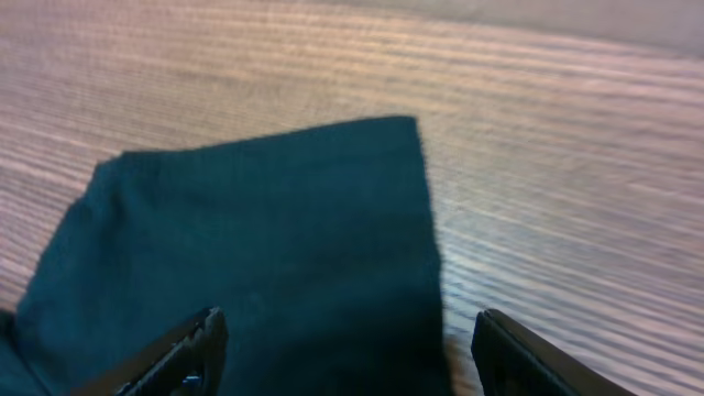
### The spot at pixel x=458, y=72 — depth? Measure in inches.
7.0

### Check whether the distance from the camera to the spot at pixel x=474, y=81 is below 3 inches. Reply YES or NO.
NO

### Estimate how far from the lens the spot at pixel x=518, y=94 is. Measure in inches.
6.6

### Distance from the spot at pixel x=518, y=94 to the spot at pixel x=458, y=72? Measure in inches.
1.2

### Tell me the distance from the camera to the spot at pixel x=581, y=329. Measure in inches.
4.7

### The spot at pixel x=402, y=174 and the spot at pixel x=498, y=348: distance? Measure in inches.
3.4

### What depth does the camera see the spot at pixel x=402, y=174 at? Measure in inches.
6.1

